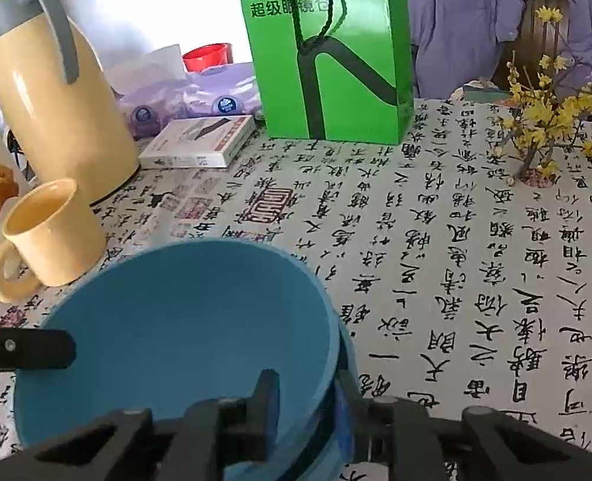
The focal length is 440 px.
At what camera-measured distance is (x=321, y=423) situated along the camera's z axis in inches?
4.99

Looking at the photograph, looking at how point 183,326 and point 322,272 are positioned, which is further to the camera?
point 322,272

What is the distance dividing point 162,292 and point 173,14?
3.127 metres

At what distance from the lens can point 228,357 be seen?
214mm

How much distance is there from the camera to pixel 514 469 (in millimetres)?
59

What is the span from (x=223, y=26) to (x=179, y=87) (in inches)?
97.07

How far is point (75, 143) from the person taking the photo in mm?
469

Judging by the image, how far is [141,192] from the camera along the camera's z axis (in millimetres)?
516

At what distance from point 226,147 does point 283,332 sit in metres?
0.360

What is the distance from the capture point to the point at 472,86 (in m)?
0.850

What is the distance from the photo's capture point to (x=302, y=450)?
0.403ft

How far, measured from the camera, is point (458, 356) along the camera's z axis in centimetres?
27.8

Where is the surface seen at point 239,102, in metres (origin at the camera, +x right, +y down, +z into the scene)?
(-0.077, -0.190, 0.573)

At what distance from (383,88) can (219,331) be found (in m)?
0.348

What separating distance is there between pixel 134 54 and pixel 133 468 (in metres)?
3.610

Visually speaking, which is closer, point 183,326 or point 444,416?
point 183,326

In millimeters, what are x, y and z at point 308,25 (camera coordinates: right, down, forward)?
(13, -237, 438)

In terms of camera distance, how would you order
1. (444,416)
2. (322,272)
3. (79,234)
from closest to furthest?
(444,416), (322,272), (79,234)

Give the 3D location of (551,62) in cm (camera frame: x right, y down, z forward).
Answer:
(27.9, -20.4, 39.5)

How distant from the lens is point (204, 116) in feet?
1.933

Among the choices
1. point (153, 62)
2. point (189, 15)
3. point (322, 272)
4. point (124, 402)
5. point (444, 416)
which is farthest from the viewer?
point (189, 15)

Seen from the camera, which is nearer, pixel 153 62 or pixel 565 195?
pixel 565 195

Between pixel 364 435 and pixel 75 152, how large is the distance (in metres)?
0.501
